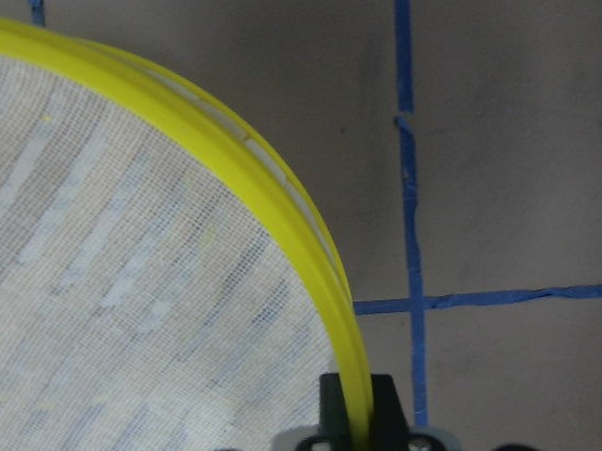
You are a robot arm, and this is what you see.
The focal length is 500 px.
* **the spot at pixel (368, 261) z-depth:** 14.0 inches
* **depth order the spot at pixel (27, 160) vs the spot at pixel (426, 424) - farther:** the spot at pixel (426, 424)
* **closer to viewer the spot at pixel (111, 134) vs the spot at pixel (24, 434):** the spot at pixel (111, 134)
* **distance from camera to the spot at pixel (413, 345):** 14.3 inches
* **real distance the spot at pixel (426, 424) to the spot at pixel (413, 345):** 2.5 inches
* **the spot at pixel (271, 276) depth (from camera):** 5.5 inches
